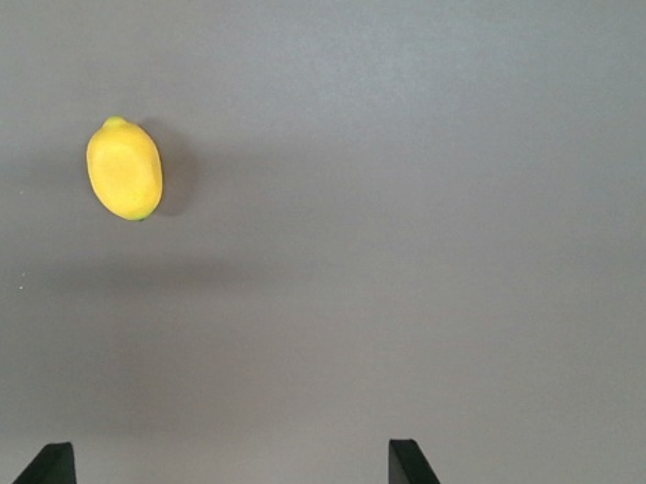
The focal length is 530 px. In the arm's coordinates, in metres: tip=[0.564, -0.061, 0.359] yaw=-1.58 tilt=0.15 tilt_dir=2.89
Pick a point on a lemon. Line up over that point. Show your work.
Lemon: pixel (124, 168)
Spot straight below the gripper: (265, 219)
Offset right in the image: about -0.117 m
Offset up in the image: about 0.057 m
Image right, in the arm's axes = (cos(yaw), sin(yaw)) = (cos(-1.58), sin(-1.58)) = (-0.009, -1.000)
Image up, in the arm's axes = (-sin(yaw), cos(yaw)) = (1.000, -0.009)
Move = offset right * image right + offset up * image up = -0.117 * (-0.009, -1.000) + 0.057 * (1.000, -0.009) = (0.058, 0.116) m
Target = tip + move = (0.564, -0.061) + (0.058, 0.116) = (0.622, 0.055) m
Length of the move = sqrt(0.058^2 + 0.116^2) = 0.130 m
Lined up before moving (within 0.02 m)? 0.130 >= 0.02, so no
